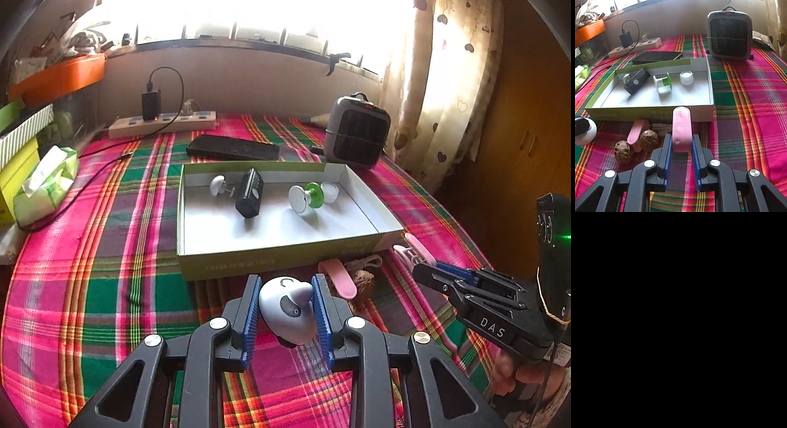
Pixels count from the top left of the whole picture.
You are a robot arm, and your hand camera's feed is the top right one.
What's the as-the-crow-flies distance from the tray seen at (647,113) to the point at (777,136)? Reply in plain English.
Straight-line distance, the tray seen at (647,113) to the point at (777,136): 19.9 centimetres.

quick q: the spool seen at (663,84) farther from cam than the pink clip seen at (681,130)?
Yes

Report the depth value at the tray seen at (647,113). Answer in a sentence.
The estimated depth of the tray seen at (647,113) from the camera is 19.0 centimetres.

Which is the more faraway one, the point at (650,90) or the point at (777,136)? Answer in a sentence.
Of the two, the point at (650,90) and the point at (777,136), the farther is the point at (650,90).

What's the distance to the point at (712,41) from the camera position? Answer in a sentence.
The point at (712,41) has a depth from the camera of 29.8 centimetres.

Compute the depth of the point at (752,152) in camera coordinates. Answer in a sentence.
The point at (752,152) sits 14.5 centimetres from the camera.

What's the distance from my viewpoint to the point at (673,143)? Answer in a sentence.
The z-distance from the camera to the point at (673,143) is 11.2 centimetres.

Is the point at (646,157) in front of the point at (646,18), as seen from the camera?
Yes

